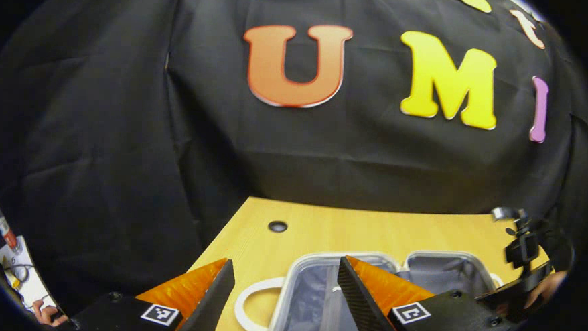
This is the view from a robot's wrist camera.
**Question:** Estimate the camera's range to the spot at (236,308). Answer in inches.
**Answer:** The camera is 9.8 in from the spot at (236,308).

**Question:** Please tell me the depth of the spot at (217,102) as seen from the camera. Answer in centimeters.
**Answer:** The spot at (217,102) sits about 54.1 cm away.

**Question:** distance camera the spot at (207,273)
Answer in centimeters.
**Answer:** It's roughly 10.8 cm from the lens.

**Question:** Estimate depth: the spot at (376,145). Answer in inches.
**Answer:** It's about 21.0 in away.

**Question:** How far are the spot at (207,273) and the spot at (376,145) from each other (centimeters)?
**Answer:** My estimate is 52.2 cm.

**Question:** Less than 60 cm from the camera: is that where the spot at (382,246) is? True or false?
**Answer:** true

